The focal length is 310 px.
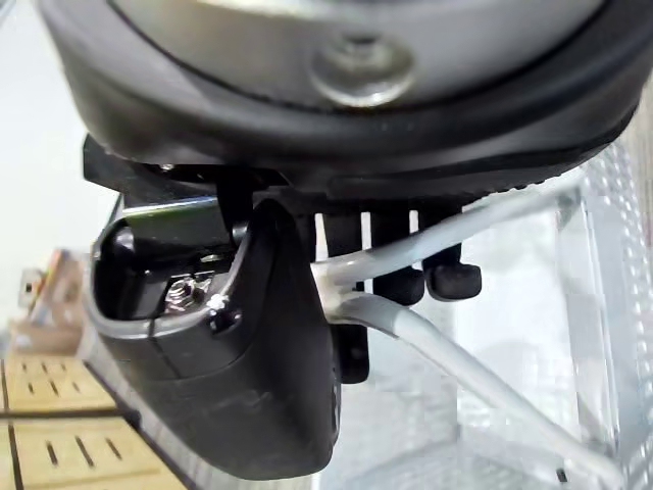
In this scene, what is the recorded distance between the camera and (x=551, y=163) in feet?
0.227

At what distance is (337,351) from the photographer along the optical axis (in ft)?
0.373

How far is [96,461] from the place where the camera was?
2.538 ft

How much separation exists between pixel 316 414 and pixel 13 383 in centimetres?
149.3

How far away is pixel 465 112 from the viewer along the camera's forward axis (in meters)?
0.052

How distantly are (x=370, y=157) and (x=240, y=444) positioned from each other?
66mm

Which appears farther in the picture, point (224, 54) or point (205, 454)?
point (205, 454)

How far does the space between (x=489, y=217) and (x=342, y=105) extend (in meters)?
0.088

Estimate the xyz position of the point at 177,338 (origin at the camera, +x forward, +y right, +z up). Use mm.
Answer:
(49, -25, -14)

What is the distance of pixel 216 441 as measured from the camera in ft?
0.213

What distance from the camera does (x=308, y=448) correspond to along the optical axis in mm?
75

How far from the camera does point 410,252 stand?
106 mm

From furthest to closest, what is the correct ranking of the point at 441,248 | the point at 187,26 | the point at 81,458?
the point at 81,458, the point at 441,248, the point at 187,26

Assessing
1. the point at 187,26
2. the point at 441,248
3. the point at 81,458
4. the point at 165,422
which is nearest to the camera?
the point at 187,26

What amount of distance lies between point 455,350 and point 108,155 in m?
0.116

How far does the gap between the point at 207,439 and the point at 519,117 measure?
0.087 m

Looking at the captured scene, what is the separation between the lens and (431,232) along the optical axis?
0.108 metres

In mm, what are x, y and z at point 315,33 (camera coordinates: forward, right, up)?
(42, -2, 30)

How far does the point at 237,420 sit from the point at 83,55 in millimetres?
67

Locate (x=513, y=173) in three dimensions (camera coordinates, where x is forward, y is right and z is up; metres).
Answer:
(0.070, 0.041, 0.018)

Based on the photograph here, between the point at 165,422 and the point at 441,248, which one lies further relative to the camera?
the point at 441,248

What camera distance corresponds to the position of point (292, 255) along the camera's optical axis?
71 mm
